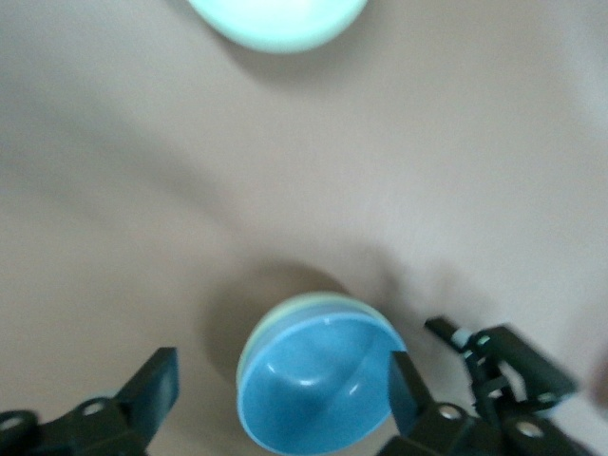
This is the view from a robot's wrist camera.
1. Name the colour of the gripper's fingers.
Black
2. what's the real distance the surface at x=587, y=342 to the blue bowl @ x=318, y=385
Give it in mm.
about 298 mm
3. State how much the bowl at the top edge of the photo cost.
I can't tell what the bowl cost from a photo.
4. The surface at x=447, y=16 — depth? Give it in mm.
about 291 mm
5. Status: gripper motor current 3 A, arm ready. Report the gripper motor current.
The gripper motor current is 3 A.
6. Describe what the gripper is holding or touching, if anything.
The right finger is at the rim of the stacked bowls and seems to be touching it, but the left finger is clear of them, so they aren't gripped between the two.
7. The blue bowl @ x=318, y=385 is how far from the camera? Give it in mm.
about 326 mm
